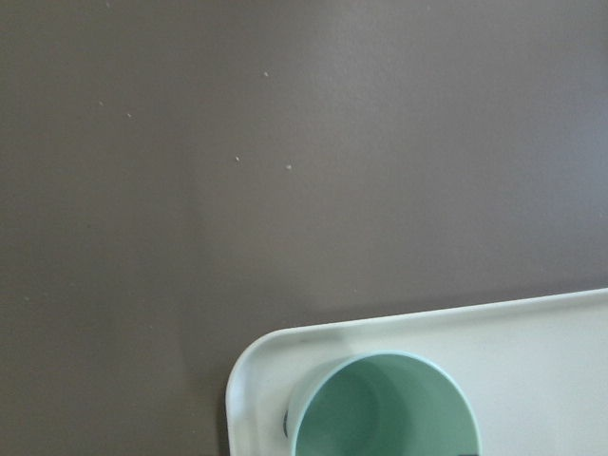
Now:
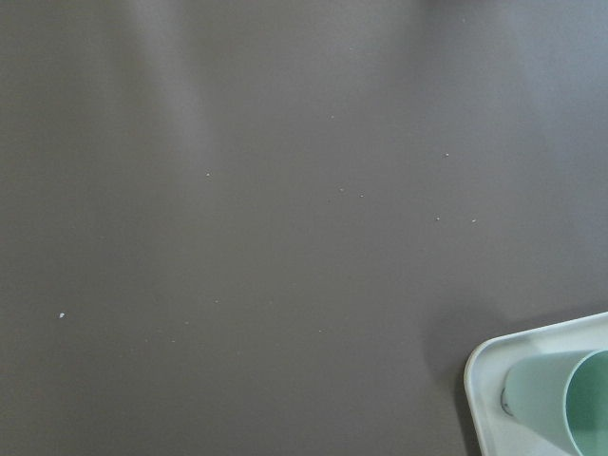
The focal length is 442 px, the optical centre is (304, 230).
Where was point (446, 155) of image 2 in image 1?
[265, 77]
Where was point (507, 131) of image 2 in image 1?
[357, 57]
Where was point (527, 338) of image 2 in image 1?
[338, 335]
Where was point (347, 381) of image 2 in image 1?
[52, 375]
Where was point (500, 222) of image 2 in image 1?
[326, 174]
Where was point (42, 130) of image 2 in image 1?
out of view
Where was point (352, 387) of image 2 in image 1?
[59, 384]
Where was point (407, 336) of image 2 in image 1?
[159, 318]
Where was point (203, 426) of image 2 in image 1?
out of view
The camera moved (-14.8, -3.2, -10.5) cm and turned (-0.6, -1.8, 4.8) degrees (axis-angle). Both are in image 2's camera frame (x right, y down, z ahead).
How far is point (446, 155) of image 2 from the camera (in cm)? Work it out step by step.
In image 1: (265, 77)
Lens distortion: small
Corrected for the turn = (265, 77) rotated by (0.6, 1.8, -4.8) degrees = (266, 75)
Disparity in x = 266 − 446 = -180 px
Pixels from centre = 266 − 304 = -38 px
Depth = (focal length × move right − pixels from centre × move ahead) ÷ disparity = (442 × (-14.8) − (-38) × (-10.5)) ÷ (-180) = (-6541.6 − 399) ÷ (-180) = -6940.6 ÷ (-180) = 38.6 cm
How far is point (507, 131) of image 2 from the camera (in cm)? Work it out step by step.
In image 1: (357, 57)
Lens distortion: small
Corrected for the turn = (357, 57) rotated by (0.6, 1.8, -4.8) degrees = (356, 47)
Disparity in x = 356 − 507 = -151 px
Pixels from centre = 356 − 304 = 52 px
Depth = (focal length × move right − pixels from centre × move ahead) ÷ disparity = (442 × (-14.8) − 52 × (-10.5)) ÷ (-151) = (-6541.6 − (-546)) ÷ (-151) = -5995.6 ÷ (-151) = 39.7 cm
